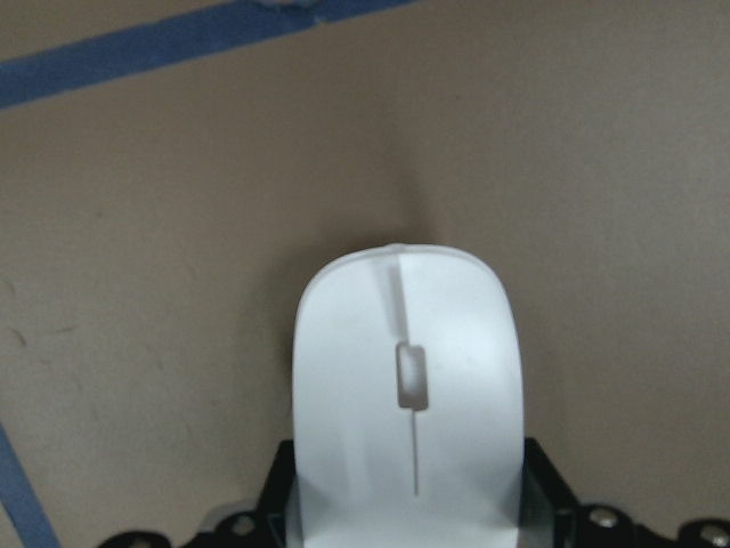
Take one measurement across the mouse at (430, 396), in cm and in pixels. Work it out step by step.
Real size: about 5.7 cm
Edges: (293, 396), (521, 396)
Size in the image = 521 - 293 = 228 px
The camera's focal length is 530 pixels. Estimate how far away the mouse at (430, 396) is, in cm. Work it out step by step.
Distance from the camera = focal length * real size / size in the image = 530 * 5.7 / 228 = 13.2 cm
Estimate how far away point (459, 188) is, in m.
0.141
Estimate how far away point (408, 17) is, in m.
0.129
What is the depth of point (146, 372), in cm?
14.6
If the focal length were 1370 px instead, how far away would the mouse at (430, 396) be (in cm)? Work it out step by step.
Distance from the camera = focal length * real size / size in the image = 1370 * 5.7 / 228 = 34.2 cm
